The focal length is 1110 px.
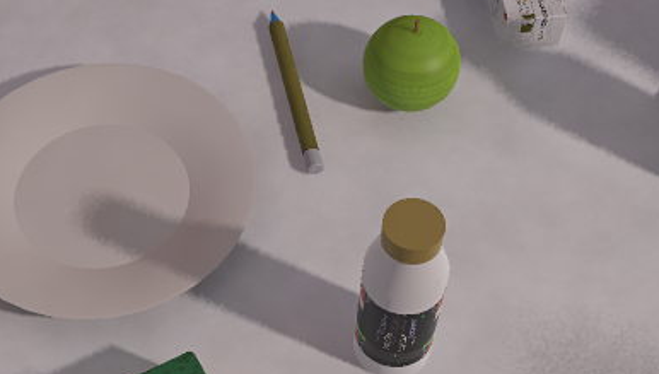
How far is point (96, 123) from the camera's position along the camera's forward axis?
2.351 ft

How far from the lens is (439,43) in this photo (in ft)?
2.295

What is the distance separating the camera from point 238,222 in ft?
2.170

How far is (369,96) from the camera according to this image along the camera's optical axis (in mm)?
743

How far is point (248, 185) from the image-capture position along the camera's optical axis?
2.223 ft

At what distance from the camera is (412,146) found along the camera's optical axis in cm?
72.0

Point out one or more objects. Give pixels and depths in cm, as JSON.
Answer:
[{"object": "pen", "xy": [296, 96], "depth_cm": 72.7}, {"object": "plate", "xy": [99, 190], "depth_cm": 68.6}]

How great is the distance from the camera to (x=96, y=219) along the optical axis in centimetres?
67.3

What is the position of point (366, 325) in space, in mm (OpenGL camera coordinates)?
(19, -73, -591)

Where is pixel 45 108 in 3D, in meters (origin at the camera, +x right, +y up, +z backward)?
(-0.185, 0.052, -0.714)

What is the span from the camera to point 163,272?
2.113 feet
